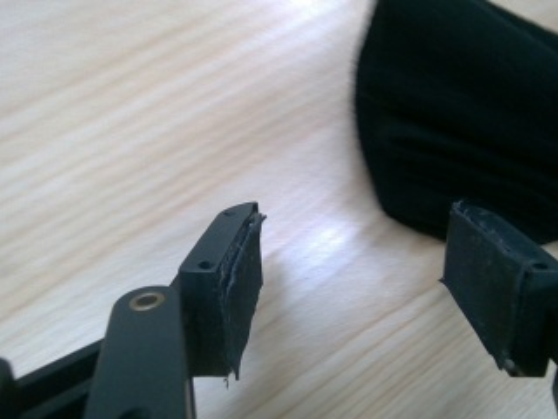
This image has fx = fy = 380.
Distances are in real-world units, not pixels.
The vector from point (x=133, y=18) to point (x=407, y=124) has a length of 13.5 cm.
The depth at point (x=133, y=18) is 17.2 cm.
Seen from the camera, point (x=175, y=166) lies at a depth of 14.0 cm.
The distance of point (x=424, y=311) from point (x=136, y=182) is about 10.6 cm.
